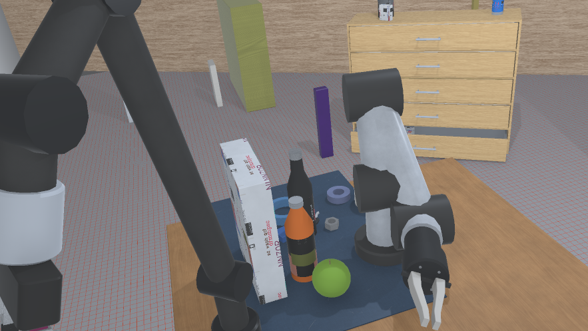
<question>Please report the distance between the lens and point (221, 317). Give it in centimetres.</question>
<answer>95.9</answer>
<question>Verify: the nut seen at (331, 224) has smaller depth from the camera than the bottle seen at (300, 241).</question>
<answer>no</answer>
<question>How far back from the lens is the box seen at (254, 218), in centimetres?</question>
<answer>97.5</answer>
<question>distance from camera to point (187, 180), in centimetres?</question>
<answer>75.8</answer>
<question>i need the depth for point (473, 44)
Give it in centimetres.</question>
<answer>266.6</answer>
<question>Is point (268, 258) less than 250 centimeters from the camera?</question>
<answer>yes</answer>
